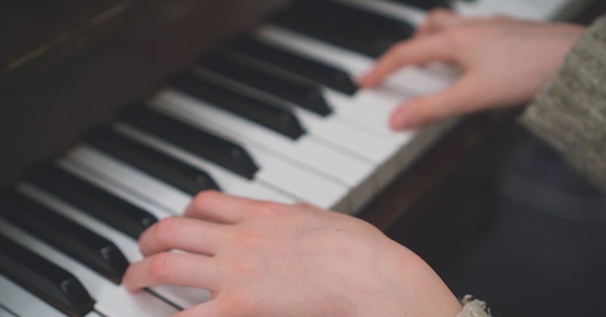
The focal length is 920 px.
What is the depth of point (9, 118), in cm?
50.5
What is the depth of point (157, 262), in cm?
45.0
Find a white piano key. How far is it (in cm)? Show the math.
Position in the image: (278, 172)
Endpoints: (118, 125), (342, 198)
Size in the image = √((342 − 118)² + (198 − 125)²) = 236 px
Physical size ≈ 13.2 cm
Distance = focal length × physical size / size in the image = 920 × 13.2 / 236 = 51.5 cm
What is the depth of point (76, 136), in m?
0.548
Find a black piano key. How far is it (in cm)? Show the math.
Position in the image: (194, 140)
Endpoints: (128, 112), (257, 169)
Size in the image = √((257 − 128)² + (169 − 112)²) = 141 px
Physical size ≈ 8.4 cm
Distance = focal length × physical size / size in the image = 920 × 8.4 / 141 = 54.8 cm
